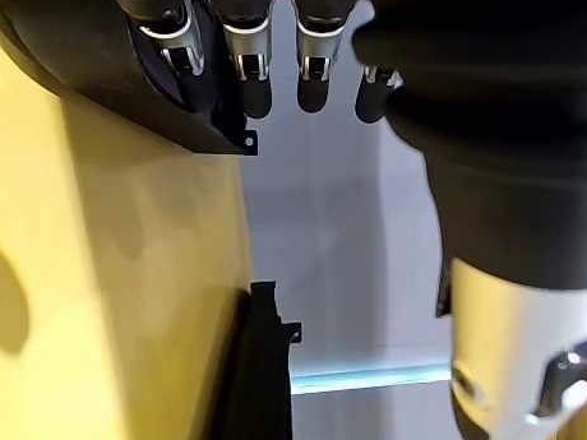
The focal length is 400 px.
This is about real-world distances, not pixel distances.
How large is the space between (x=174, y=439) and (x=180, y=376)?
0.030m

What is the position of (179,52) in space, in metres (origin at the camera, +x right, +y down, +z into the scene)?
(-0.039, -0.057, 0.134)

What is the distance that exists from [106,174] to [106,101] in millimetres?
34

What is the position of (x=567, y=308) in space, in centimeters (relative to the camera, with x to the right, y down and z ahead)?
(3.7, 1.2, 5.7)

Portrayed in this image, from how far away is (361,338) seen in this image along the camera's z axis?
0.943 m

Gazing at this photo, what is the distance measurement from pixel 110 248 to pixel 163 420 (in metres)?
0.091

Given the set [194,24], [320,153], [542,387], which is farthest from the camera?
[320,153]

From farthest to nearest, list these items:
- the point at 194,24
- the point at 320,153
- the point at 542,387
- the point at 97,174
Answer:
the point at 320,153
the point at 97,174
the point at 194,24
the point at 542,387

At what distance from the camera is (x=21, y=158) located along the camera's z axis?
131 millimetres

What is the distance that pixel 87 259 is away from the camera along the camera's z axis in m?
0.156

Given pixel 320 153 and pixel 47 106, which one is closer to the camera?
pixel 47 106

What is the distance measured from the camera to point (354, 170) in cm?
86.1

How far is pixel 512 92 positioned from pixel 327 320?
91.6cm

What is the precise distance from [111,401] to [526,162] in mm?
168

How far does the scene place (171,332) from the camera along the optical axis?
0.218 m

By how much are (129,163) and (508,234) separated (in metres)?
0.185

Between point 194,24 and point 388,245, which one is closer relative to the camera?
point 194,24

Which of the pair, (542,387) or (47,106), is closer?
(542,387)

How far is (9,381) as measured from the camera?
0.116 m

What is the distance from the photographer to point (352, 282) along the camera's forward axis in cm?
91.5

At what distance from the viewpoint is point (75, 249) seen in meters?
0.151

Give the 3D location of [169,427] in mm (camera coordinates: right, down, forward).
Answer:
(-62, 103, 200)

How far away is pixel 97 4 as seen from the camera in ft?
0.397
